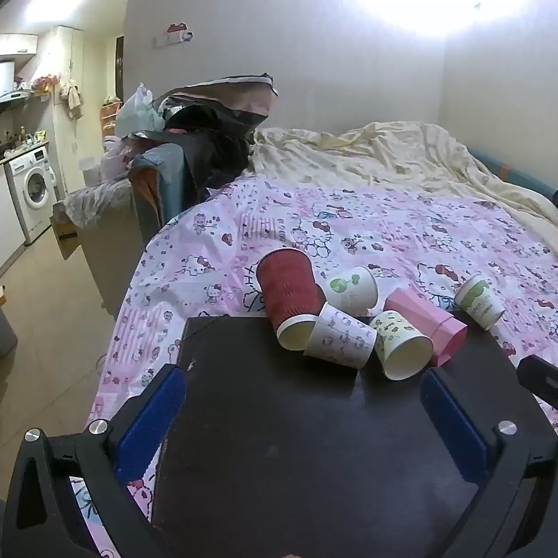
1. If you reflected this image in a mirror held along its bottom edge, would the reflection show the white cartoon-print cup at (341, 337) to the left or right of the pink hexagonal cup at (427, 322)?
left
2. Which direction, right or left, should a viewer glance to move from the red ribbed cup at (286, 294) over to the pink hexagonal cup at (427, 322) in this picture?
right
